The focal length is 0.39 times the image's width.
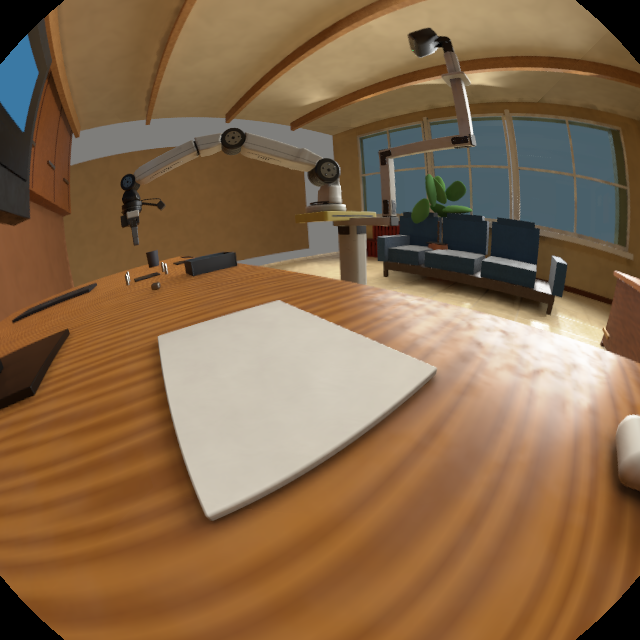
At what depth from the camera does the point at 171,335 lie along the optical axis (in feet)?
0.994

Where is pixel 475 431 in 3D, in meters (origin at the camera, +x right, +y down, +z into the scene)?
(0.109, 0.078, 0.137)

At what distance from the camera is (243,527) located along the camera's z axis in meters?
0.091

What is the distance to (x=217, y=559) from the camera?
0.234ft

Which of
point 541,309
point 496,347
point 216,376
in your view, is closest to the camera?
point 216,376

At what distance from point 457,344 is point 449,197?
4.504 meters

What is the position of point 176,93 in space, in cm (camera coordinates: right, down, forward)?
(-267.0, -421.4, 262.3)

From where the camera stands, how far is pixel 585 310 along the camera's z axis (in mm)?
2296

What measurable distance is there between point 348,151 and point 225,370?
8024mm

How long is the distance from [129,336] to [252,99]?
17.673 ft

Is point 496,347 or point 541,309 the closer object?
point 496,347

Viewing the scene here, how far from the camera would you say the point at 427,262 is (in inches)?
142.26

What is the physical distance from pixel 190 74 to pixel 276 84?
169.7 centimetres

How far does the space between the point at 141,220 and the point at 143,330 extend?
746.1 cm

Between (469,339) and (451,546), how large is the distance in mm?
239

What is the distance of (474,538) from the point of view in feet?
0.230

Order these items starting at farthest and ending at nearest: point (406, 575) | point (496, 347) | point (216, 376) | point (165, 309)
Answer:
point (165, 309), point (496, 347), point (216, 376), point (406, 575)

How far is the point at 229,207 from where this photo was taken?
7053mm

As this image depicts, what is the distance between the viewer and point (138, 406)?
6.92 inches

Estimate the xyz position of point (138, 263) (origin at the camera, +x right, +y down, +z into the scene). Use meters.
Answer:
(-5.211, -1.622, 5.624)

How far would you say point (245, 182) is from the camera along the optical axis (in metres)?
7.123

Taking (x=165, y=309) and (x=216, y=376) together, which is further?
(x=165, y=309)

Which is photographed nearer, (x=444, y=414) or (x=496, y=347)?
(x=444, y=414)
